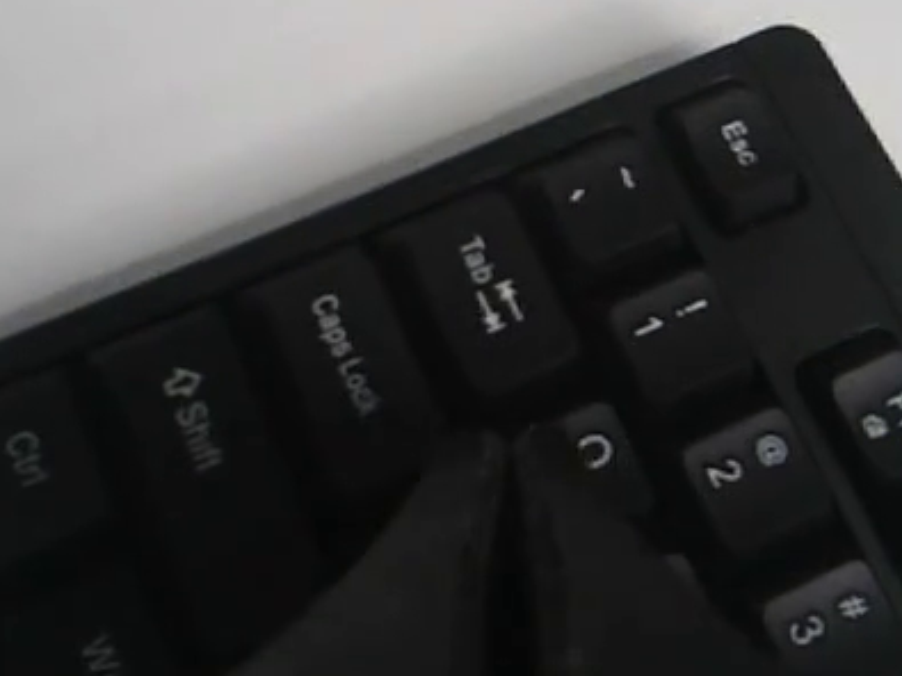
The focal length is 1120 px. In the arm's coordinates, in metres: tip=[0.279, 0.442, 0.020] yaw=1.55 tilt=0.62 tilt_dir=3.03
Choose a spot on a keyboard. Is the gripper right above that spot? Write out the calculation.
Keyboard: at (688, 270)
Spot straight below the gripper: (484, 568)
Offset right in the picture ~ 0.023 m
Offset up in the picture ~ 0.035 m
Picture right, in the arm's axes = (cos(yaw), sin(yaw)) = (cos(1.55), sin(1.55)) = (0.021, 1.000)
Picture up, in the arm's axes = (-sin(yaw), cos(yaw)) = (-1.000, 0.021)
Move = offset right * picture right + offset up * picture up = 0.023 * (0.021, 1.000) + 0.035 * (-1.000, 0.021) = (-0.035, 0.024) m
Target = tip + move = (0.279, 0.442) + (-0.035, 0.024) = (0.244, 0.466) m
Distance to move = sqrt((-0.035)**2 + 0.024**2) = 0.042 m
Lined up (within 0.02 m)? 0.042 >= 0.02, so no
